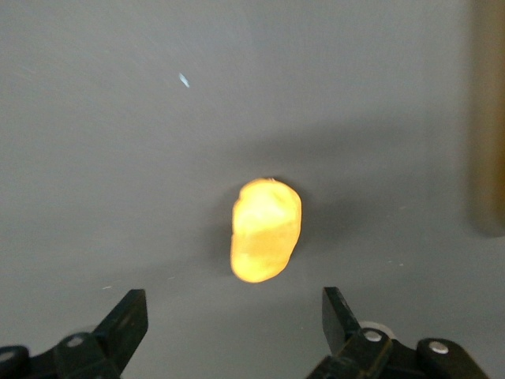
- the small oval yellow-orange potato at (267, 208) left-right relation to gripper: right
- end effector approach offset of the small oval yellow-orange potato at (267, 208): 85 mm
